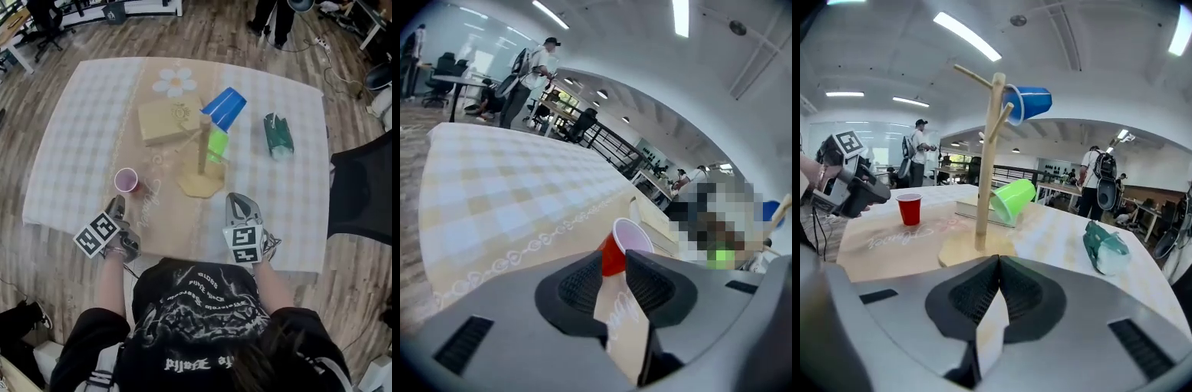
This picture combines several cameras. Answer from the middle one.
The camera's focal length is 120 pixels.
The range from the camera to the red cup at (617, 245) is 0.124 m.
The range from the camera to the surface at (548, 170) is 0.299 m.
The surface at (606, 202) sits 0.345 m from the camera.
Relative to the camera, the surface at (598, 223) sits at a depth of 0.253 m.
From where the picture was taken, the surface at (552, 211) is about 0.208 m away.
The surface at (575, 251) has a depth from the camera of 0.173 m.
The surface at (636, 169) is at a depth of 2.553 m.
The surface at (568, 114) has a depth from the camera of 2.409 m.
